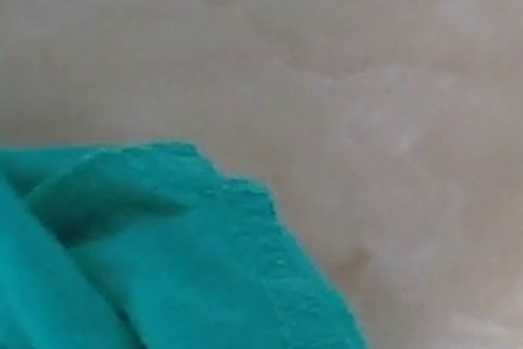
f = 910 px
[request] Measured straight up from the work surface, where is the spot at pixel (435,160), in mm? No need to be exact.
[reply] Its height is 0 mm.
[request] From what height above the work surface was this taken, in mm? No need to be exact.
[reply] It's 211 mm up.
